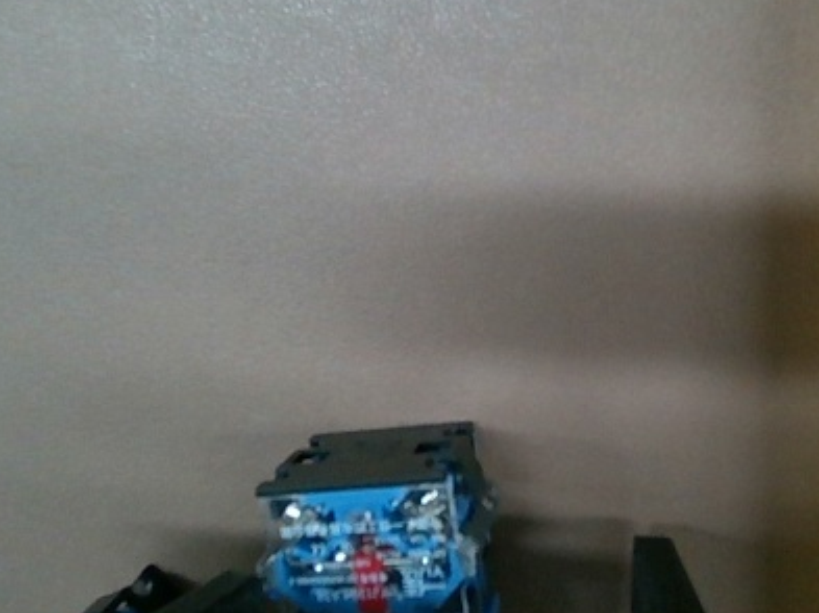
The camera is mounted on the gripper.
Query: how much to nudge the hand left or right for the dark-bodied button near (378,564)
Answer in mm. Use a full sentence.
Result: In the left-right direction, the dark-bodied button near (378,564) is displaced from the claw by 10 mm to the left.
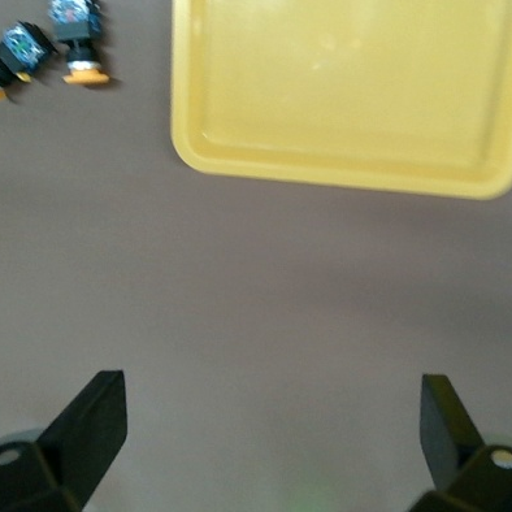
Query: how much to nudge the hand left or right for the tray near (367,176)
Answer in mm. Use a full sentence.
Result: In the left-right direction, the tray near (367,176) is displaced from the claw by 68 mm to the right.
